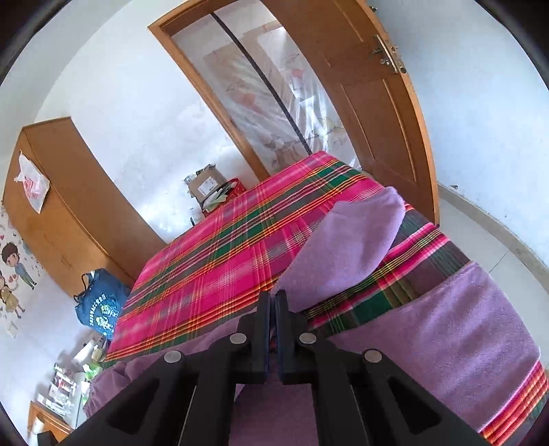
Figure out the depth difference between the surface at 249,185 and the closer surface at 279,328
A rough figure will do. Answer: 54 inches
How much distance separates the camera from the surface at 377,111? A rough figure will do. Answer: 33 inches
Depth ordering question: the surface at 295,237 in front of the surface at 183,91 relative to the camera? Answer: yes
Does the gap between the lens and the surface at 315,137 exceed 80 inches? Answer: no
